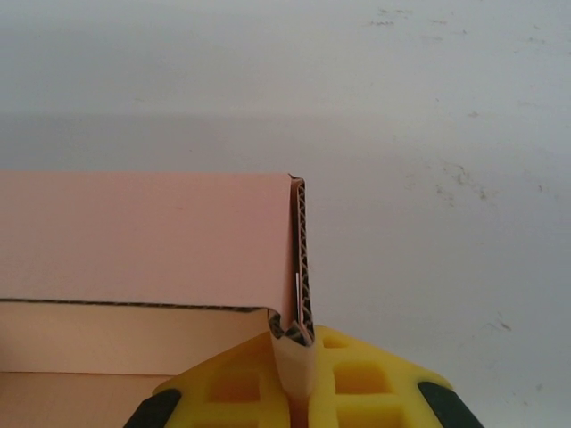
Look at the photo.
From where this photo was taken, how far away is the spot at <489, 398> in centimeters? Tell me briefly.
Its depth is about 16 cm.
Where along the depth axis is the spot at <433, 209>, counting from the camera in centimeters? Tell me briefly.
Close to 18 cm.
What is the Euclidean distance between the spot at <173, 127> and the spot at <249, 123> in centimeters? Tell me briefly.
Looks like 4 cm.
distance from camera to the spot at <249, 123> in centimeters? Tell me briefly.
It's 19 cm away.
Compute the norm of the vector from the spot at <489, 398> to the spot at <123, 161>. Use centimeters. Tell me briefly.
I get 21 cm.
Looking at this photo, what's the depth of the spot at <440, 179> in centimeters? Tell me briefly.
The camera is 19 cm from the spot at <440, 179>.
please estimate depth for the spot at <123, 161>
Use centimeters. Tell me briefly.
Depth: 18 cm.
